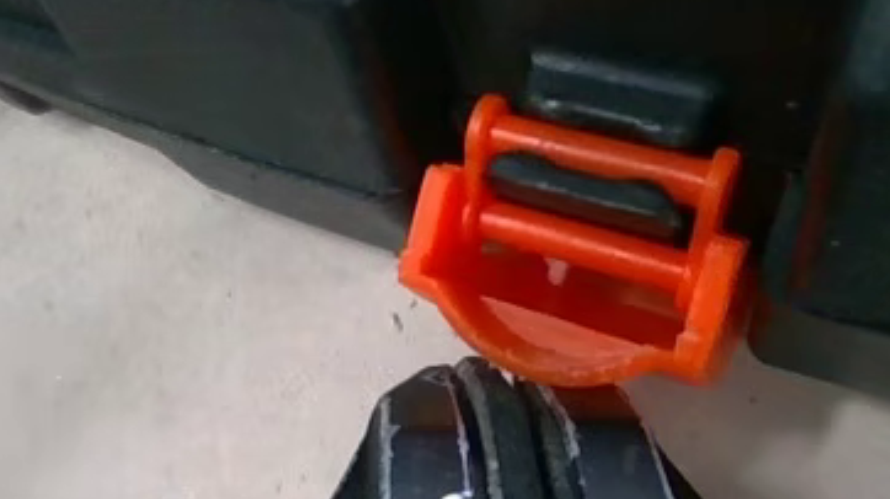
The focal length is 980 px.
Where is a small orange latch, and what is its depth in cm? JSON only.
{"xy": [576, 259], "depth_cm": 7.6}
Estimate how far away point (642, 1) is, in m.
0.07
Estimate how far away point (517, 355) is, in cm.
7.8
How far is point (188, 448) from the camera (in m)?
0.12
